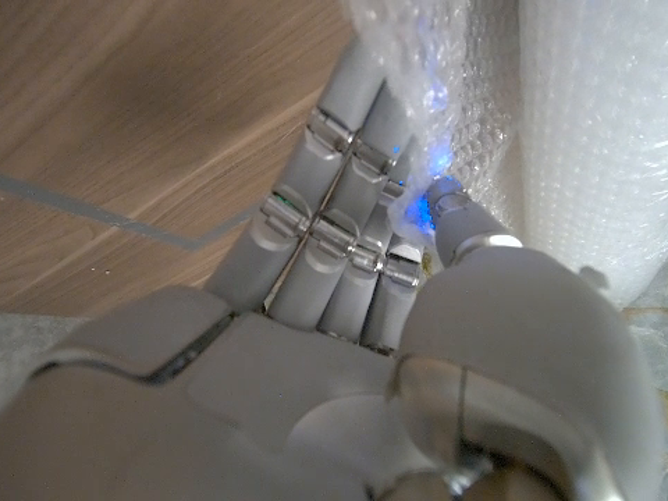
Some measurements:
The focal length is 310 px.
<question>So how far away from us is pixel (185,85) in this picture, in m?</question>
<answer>It's roughly 0.238 m from the lens.</answer>
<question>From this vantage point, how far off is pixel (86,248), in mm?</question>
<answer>Pixel (86,248) sits about 355 mm away.</answer>
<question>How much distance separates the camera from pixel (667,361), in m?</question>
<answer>The depth is 0.354 m.</answer>
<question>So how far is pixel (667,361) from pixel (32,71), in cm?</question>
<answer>Just about 65.7 cm.</answer>
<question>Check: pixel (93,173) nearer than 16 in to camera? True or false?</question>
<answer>true</answer>
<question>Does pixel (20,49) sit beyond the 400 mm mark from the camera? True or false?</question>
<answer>false</answer>
